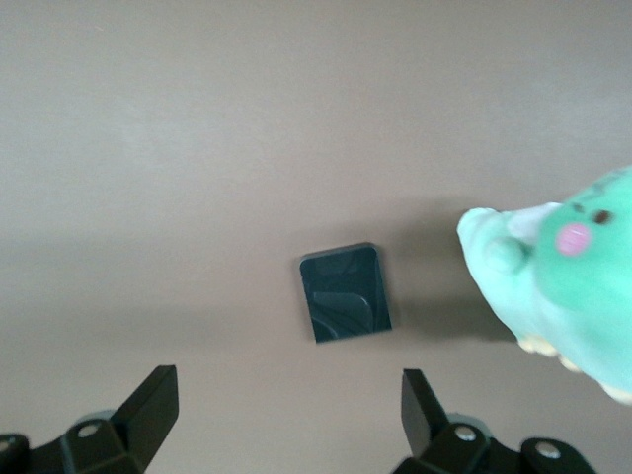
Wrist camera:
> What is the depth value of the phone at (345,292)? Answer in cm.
About 35.4 centimeters from the camera.
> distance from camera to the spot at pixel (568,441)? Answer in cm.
It's 37.6 centimeters away.
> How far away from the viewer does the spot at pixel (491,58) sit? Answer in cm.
I'd estimate 32.5 centimeters.
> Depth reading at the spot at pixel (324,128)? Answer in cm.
33.9 centimeters or so.
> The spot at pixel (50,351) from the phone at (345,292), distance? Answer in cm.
Estimated: 30.4 centimeters.
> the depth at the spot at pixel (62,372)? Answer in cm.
The camera is 38.6 centimeters from the spot at pixel (62,372).
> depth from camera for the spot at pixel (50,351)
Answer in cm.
I'd say 38.3 centimeters.
